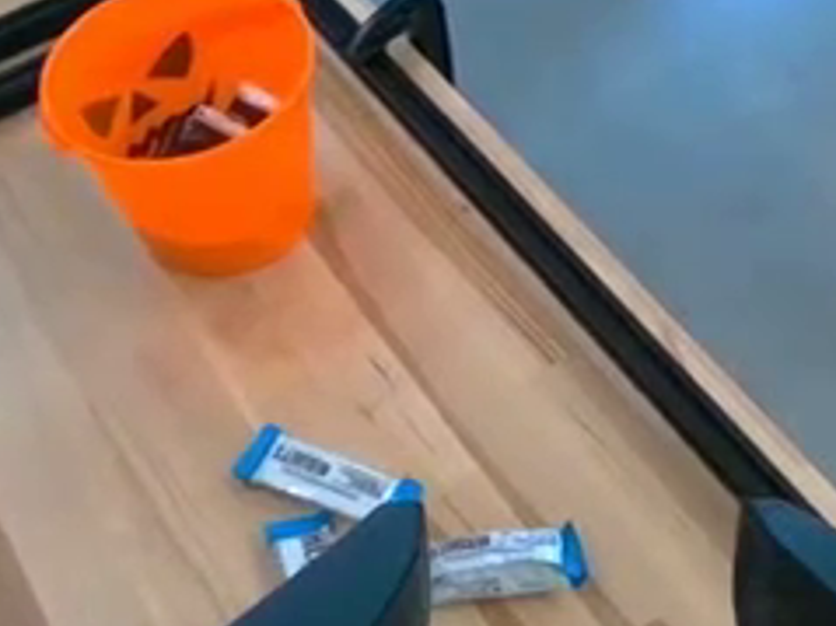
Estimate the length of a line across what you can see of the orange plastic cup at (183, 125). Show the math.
True span ≈ 14.1 cm
Edges: (43, 125), (309, 125)
Span in the image = 309 − 43 = 266 px
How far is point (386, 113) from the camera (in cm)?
74.4
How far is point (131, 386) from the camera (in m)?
0.634
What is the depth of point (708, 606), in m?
0.550
